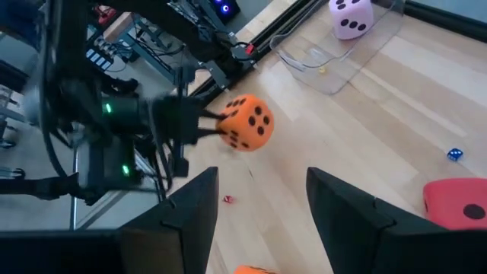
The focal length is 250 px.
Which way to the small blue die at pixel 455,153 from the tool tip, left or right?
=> Right.
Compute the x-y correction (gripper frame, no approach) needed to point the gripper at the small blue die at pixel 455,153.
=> 308 millimetres to the right and 98 millimetres down.
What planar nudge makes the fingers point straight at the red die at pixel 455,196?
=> 242 millimetres to the right and 114 millimetres down.
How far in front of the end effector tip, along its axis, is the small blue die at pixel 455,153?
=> 239 millimetres.
